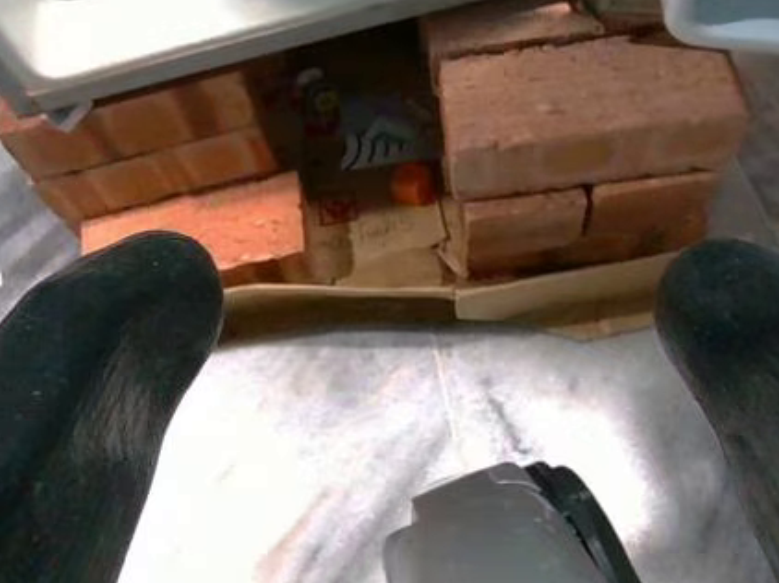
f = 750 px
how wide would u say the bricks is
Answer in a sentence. The real width of the bricks is roughly 108 millimeters.
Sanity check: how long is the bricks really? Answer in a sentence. The true length of the bricks, not its pixel size, is 210 millimeters.
